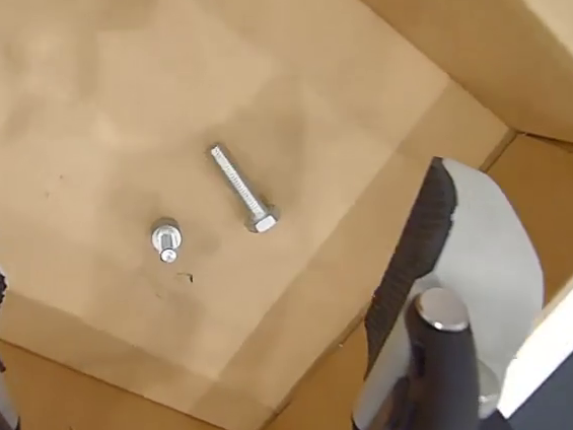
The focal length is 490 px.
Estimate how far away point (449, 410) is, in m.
0.068
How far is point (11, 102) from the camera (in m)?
0.181
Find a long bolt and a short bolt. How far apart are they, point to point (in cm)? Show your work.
Long bolt: pixel (245, 193), depth ~ 19.7 cm
Short bolt: pixel (167, 239), depth ~ 20.0 cm
Offset across the image ~ 3.7 cm
Depth offset = 20.0 - 19.7 = 0.3 cm
Distance = sqrt(offset across the image**2 + depth offset**2) = sqrt(3.7**2 + 0.3**2) = 3.7 cm
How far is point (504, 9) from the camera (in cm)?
13.1
